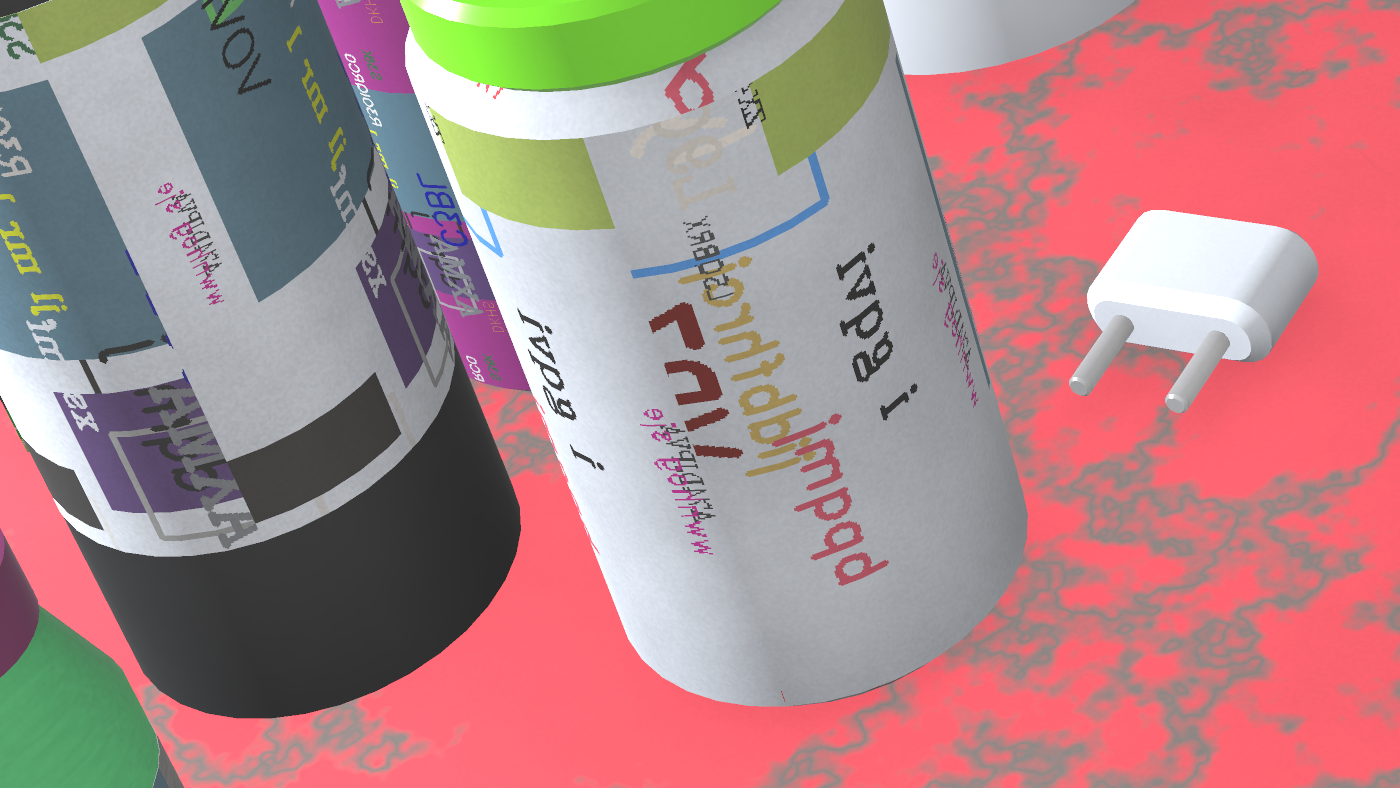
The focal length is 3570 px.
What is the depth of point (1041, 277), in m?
0.67
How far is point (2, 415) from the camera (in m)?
0.72
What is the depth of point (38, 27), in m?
0.54
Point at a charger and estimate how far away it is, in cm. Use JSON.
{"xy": [1196, 295], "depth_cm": 62.8}
